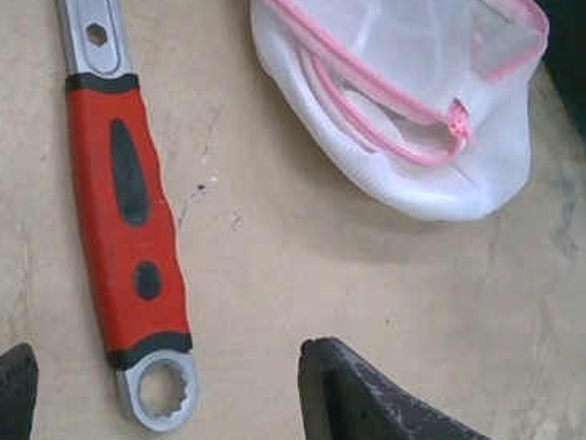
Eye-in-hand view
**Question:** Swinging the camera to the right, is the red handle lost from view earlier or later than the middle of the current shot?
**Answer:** earlier

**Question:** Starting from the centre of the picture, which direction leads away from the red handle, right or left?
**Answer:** right

